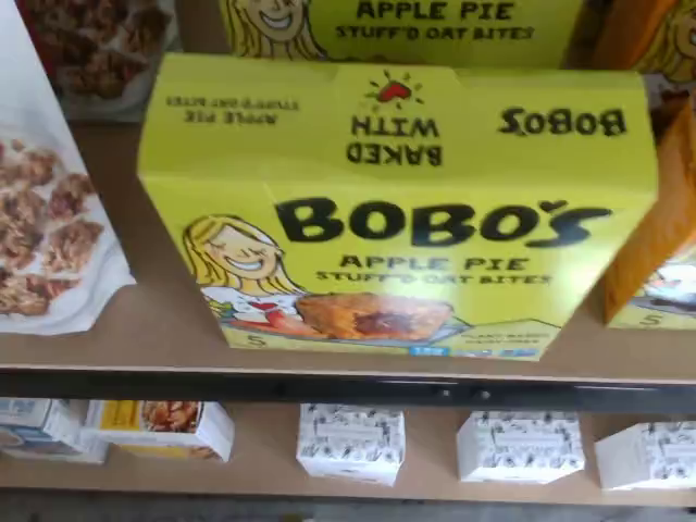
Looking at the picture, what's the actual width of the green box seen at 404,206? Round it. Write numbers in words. fifteen centimetres
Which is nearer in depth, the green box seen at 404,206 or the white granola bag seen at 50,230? the green box
